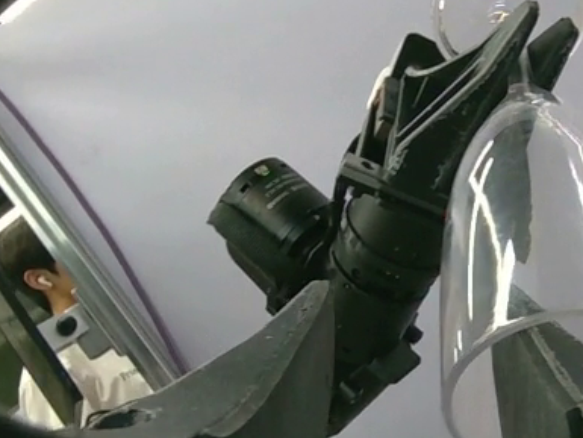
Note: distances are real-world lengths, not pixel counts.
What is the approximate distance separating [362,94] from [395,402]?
0.37 m

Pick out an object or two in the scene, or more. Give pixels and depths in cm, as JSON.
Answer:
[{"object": "bowl", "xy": [570, 234], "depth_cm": 13.4}]

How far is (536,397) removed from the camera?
8.4 centimetres

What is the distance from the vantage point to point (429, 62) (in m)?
0.36

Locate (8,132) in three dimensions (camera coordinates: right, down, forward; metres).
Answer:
(-0.342, -0.107, 0.890)

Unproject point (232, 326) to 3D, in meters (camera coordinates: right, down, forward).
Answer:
(-0.068, 0.132, 0.832)

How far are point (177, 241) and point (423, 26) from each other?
15.48 inches

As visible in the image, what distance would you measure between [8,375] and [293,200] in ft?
19.41

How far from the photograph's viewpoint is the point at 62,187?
0.88 m

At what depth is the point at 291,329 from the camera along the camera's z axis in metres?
0.11

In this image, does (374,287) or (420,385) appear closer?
(374,287)

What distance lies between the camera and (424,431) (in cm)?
77.2

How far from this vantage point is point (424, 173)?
26.0 cm

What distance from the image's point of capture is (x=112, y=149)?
85.8 centimetres

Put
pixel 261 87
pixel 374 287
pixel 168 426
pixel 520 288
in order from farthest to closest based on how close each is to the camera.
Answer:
pixel 261 87, pixel 374 287, pixel 520 288, pixel 168 426

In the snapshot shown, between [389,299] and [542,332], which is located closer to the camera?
[542,332]

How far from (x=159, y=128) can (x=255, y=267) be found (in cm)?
50.3

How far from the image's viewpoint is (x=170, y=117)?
0.83 metres
